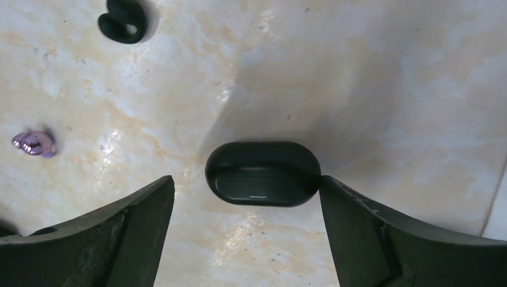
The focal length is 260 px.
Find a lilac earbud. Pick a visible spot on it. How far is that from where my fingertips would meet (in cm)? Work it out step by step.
Where the fingertips would meet: at (246, 181), depth: about 14.9 cm
Lilac earbud: at (34, 142), depth: about 18.6 cm
Ahead = object depth - fingertip depth = 18.6 - 14.9 = 3.7 cm
Right of the fingertips: about -15.6 cm
Down from the fingertips: about -2.3 cm
Distance = sqrt(ahead^2 + right^2 + down^2) = sqrt(3.7^2 + (-15.6)^2 + (-2.3)^2) = 16.2 cm
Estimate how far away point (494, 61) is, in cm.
11.3
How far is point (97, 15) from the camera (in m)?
0.146
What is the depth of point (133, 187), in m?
0.199
